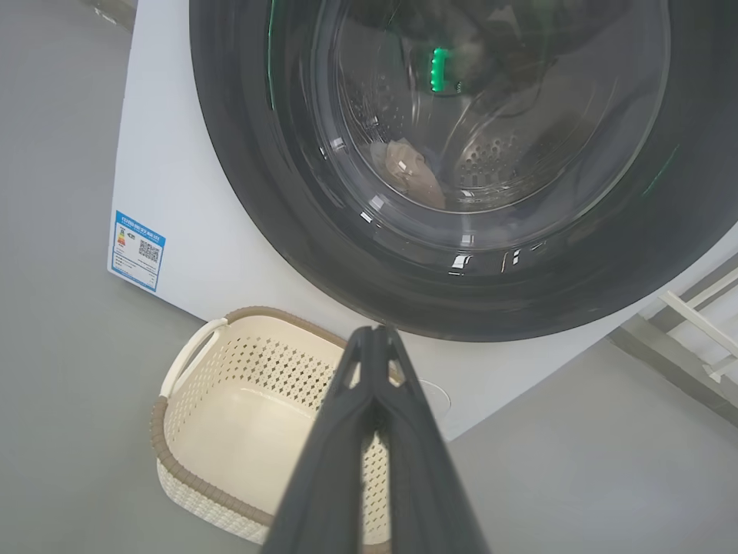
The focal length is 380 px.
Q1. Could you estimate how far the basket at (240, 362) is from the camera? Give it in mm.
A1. 517 millimetres

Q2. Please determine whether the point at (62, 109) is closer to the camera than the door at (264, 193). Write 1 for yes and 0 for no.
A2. 0

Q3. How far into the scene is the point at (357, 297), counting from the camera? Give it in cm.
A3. 42.8 centimetres

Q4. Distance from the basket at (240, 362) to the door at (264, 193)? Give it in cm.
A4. 24.1 centimetres

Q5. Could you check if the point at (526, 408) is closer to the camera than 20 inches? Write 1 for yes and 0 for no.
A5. 0

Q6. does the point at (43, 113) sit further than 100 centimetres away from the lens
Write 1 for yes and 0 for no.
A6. 0

